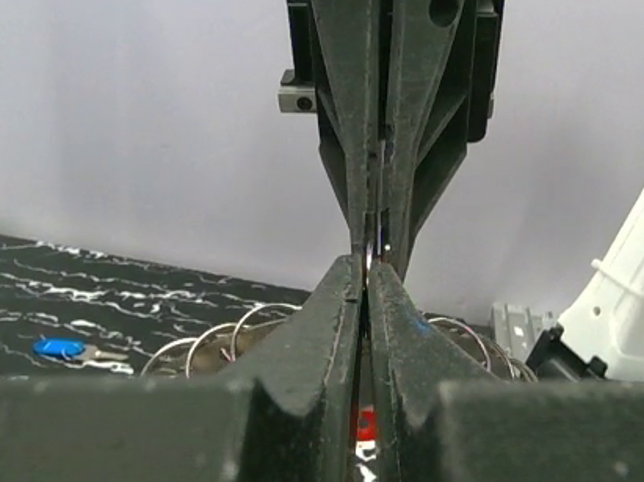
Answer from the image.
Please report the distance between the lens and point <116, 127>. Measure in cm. 79.8 cm.
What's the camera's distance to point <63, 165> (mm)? 839 mm.
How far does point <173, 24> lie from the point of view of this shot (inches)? 28.5 in.
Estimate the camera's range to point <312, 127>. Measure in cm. 74.0 cm.
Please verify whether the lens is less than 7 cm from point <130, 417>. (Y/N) Y.
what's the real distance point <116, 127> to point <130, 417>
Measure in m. 0.817 m.
